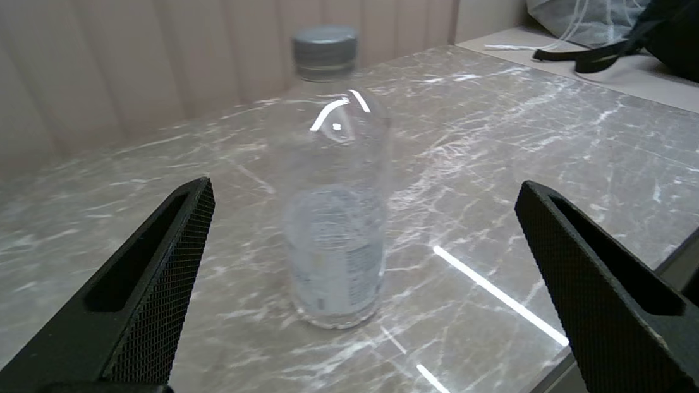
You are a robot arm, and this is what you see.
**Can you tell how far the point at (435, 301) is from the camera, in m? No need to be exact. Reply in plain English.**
In this image, the depth of the point at (435, 301) is roughly 0.28 m.

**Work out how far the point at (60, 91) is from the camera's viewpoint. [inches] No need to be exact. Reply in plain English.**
The point at (60, 91) is at a depth of 17 in.

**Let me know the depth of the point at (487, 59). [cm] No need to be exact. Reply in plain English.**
The point at (487, 59) has a depth from the camera of 70 cm.

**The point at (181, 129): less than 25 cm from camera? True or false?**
false

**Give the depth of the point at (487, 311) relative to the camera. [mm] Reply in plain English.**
The point at (487, 311) is at a depth of 276 mm.

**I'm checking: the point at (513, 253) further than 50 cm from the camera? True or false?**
false

